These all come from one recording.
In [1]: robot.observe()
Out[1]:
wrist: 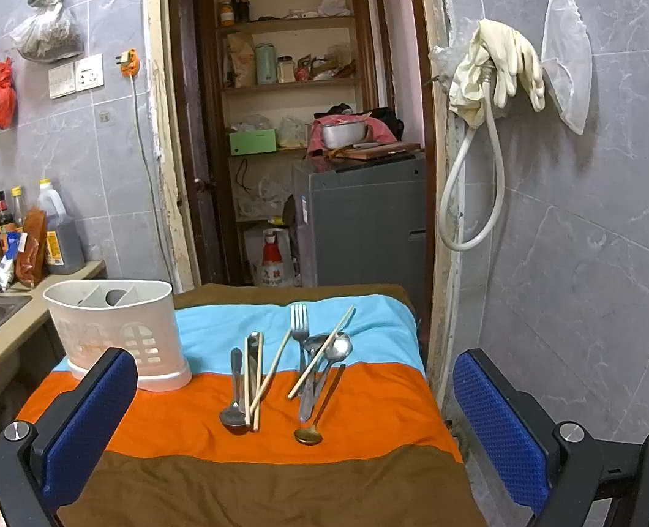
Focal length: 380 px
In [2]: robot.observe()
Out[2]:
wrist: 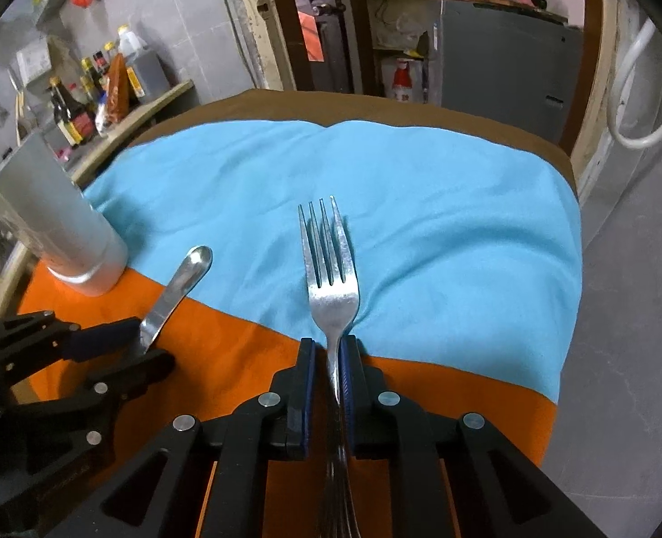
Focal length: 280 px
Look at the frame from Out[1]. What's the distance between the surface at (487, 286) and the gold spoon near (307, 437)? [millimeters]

821 mm

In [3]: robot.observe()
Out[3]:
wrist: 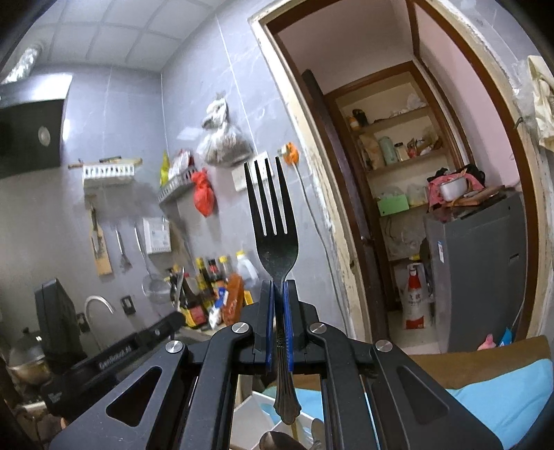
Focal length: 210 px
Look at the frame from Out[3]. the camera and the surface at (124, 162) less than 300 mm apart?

no

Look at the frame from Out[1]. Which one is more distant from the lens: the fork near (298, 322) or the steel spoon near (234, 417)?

the fork

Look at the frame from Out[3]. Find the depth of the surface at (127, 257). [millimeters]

764 mm

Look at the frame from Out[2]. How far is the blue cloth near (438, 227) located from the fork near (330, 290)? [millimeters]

63 mm

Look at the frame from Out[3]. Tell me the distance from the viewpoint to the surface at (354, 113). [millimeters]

1611 mm

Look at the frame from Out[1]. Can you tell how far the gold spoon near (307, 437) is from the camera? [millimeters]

357 mm

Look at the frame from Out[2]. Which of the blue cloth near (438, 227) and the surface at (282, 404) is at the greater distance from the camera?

the blue cloth near (438, 227)

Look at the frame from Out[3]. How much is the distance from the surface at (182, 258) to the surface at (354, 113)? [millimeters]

1796 mm

